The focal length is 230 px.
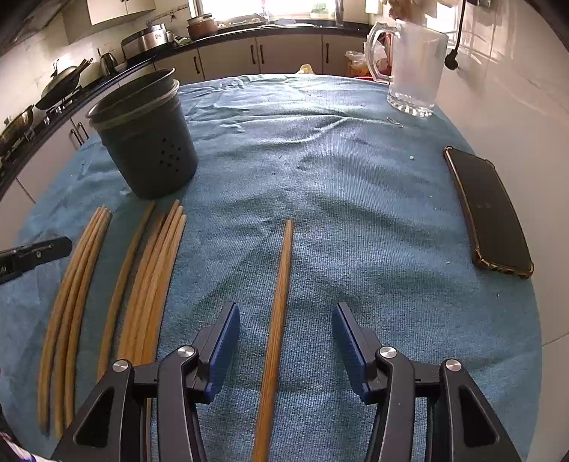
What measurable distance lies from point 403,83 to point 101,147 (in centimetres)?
50.4

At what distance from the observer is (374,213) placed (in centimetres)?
16.3

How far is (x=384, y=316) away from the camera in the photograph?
0.119m

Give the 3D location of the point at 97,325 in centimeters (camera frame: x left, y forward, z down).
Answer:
(14.0, 11.9, 6.7)

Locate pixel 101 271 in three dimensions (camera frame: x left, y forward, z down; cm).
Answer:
(15.3, 14.6, 3.1)

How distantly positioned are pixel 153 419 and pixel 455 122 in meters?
0.703

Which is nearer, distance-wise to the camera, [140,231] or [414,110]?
[140,231]

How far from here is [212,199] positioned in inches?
7.21

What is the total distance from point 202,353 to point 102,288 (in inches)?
5.19

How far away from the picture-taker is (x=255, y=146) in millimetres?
225

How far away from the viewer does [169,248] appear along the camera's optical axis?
15.2 cm

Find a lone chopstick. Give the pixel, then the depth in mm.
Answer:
(279,289), 131 mm

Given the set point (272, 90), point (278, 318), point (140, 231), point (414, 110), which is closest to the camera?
point (278, 318)

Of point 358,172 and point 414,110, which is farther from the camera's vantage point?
point 414,110

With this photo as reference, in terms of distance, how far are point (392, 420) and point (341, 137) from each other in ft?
0.803

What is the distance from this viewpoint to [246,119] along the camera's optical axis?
26.6 cm

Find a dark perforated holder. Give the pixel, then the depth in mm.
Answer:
[146, 139], 144 mm

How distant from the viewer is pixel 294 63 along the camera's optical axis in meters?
1.082

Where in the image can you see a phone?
(488, 210)

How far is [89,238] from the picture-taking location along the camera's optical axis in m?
0.162
